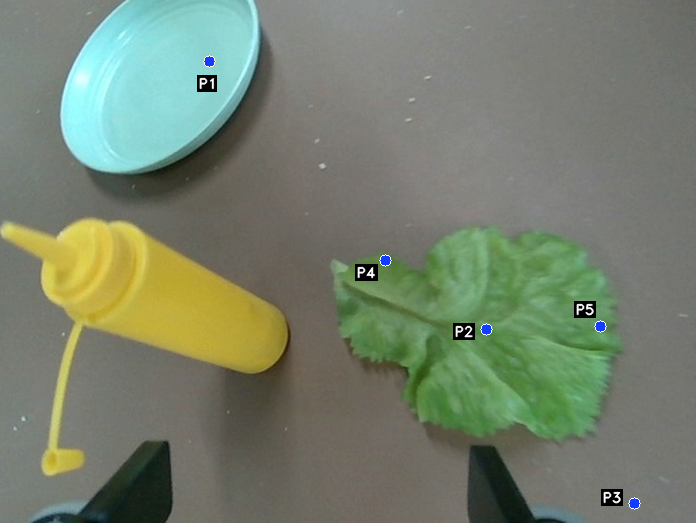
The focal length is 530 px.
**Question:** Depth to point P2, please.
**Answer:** 288 mm

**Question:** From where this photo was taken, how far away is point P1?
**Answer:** 448 mm

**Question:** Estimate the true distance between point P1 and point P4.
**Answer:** 263 mm

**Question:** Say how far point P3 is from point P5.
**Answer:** 85 mm

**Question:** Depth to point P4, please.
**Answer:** 302 mm

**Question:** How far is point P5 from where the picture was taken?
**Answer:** 268 mm

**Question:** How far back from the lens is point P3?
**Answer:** 242 mm

